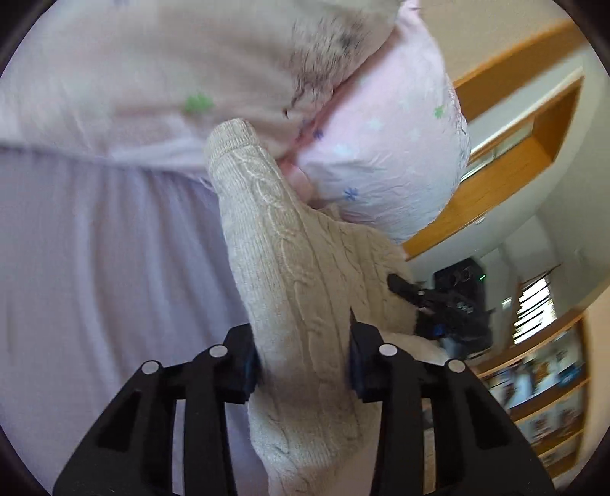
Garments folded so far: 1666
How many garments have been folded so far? 1666 garments
In three-dimensional space, how far apart are the point at (276, 73) and the point at (175, 183)? A rough figure will do. 0.13 m
How distant is the point at (497, 263) from the pink flowered pillow at (389, 152)? A rough figure will do. 4.46 m
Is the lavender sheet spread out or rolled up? The lavender sheet is spread out.
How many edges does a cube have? 12 edges
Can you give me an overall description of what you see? A cream cable-knit piece of clothing is held up over a bed with a lavender sheet, with patterned pillows behind it. Black gripper jaws are at the bottom and another black device is on the right. Wooden-edged shelves and a bright window are in the background.
Estimate the distance from the camera to the pink flowered pillow at (389, 152). A rough figure will do. 0.28 m
need distance the point at (366, 345) to the point at (312, 199)
A rough figure will do. 0.25 m
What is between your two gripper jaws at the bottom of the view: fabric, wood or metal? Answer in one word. Fabric
